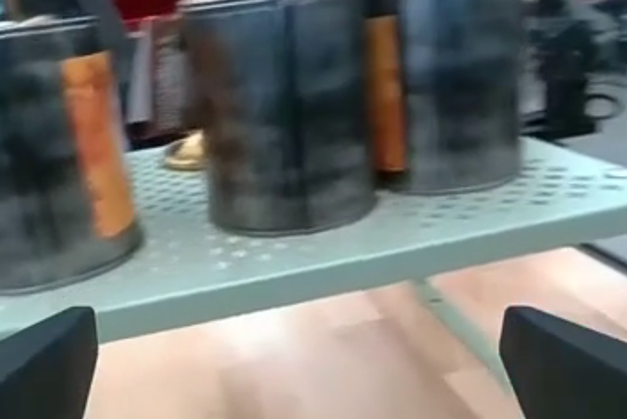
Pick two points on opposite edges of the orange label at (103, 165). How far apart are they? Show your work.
Real size ≈ 6.6 cm
Edge pixels: (82, 58), (118, 234)
Size in pixels = √((118 - 82)² + (234 - 58)²) = 180 px
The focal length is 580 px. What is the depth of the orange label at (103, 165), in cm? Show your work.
Depth = focal length × real size / size in pixels = 580 × 6.6 / 180 = 21.3 cm
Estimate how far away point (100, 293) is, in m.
0.206
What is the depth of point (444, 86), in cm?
23.6
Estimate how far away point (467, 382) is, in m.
0.367
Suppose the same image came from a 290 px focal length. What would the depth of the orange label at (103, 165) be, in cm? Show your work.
Depth = focal length × real size / size in pixels = 290 × 6.6 / 180 = 10.6 cm
